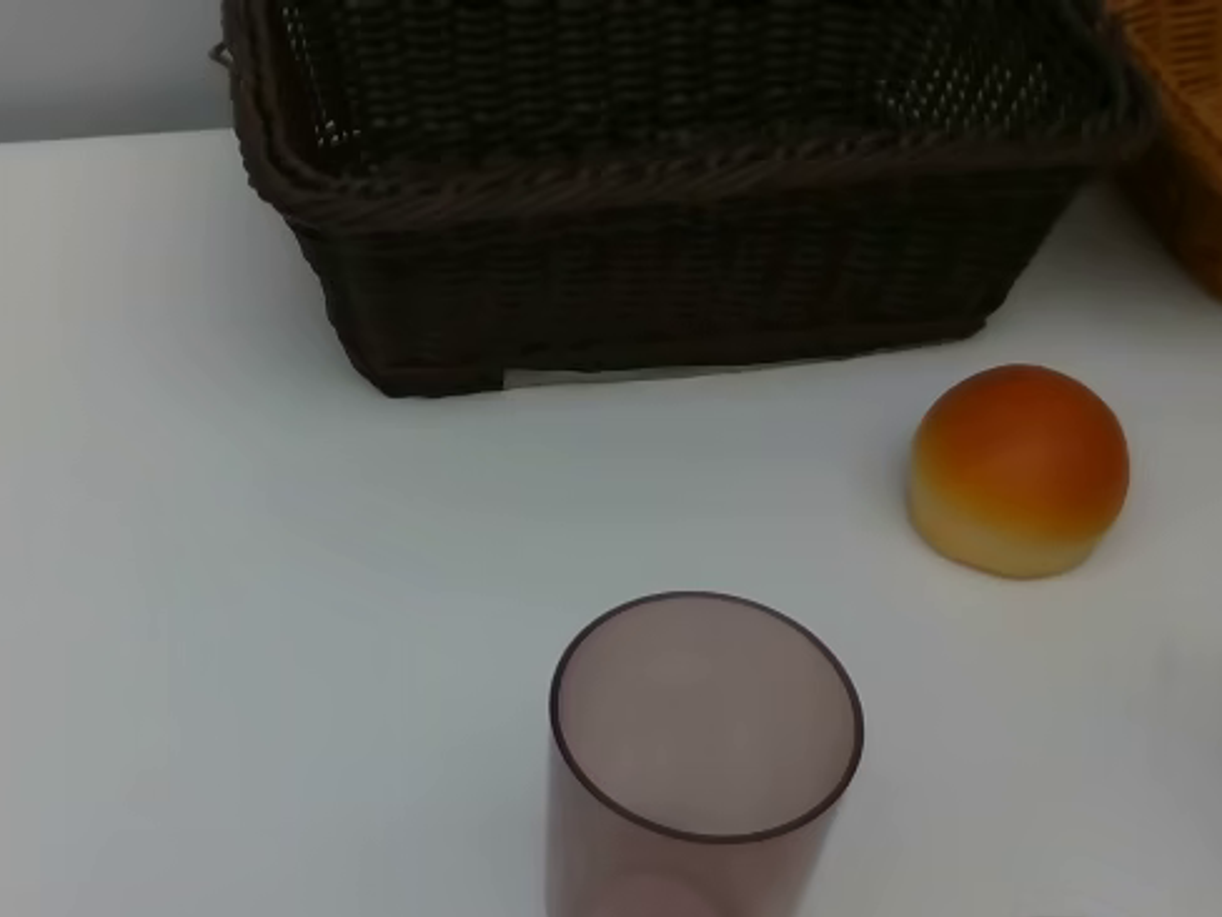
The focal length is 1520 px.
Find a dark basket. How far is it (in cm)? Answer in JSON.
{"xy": [594, 186], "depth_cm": 45.3}
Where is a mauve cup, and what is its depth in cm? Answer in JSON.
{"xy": [704, 715], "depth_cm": 38.2}
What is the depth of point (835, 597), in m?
0.480
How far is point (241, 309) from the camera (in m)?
0.571
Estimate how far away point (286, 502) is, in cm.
50.6
